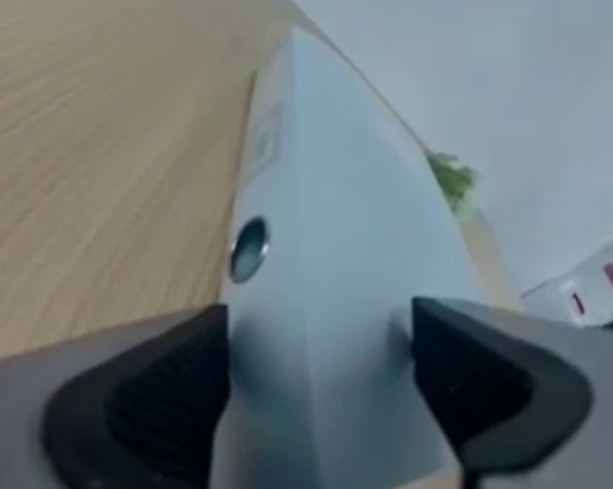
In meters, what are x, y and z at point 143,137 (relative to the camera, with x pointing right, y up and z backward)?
(-0.093, 0.056, -0.157)

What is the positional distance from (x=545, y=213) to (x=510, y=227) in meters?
0.138

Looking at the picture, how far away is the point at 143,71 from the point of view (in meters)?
0.173

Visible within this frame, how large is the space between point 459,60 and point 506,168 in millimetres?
387

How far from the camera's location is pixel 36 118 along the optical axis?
0.113m

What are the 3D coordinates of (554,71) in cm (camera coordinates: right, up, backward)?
(66.5, 41.2, -60.0)

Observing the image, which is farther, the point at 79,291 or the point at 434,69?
the point at 434,69

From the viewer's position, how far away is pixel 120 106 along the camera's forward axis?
0.152 metres

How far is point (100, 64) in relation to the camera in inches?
5.83

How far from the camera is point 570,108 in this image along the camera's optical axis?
667 mm

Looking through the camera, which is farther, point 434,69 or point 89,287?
point 434,69

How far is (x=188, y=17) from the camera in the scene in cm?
23.9

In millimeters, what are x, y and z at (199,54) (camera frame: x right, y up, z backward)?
(-95, 159, -225)

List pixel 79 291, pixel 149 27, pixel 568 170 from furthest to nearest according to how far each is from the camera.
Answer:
1. pixel 568 170
2. pixel 149 27
3. pixel 79 291

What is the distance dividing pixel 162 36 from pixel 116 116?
0.109m

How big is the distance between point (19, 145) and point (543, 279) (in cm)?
164.7

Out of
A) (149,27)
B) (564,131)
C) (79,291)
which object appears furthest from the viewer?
(564,131)

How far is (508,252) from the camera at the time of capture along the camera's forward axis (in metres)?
1.103

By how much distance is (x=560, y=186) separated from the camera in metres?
0.868

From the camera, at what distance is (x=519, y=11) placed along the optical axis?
50.8 centimetres

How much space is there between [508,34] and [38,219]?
89.3 centimetres

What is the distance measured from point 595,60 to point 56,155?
1091mm

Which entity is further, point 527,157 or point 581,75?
point 527,157
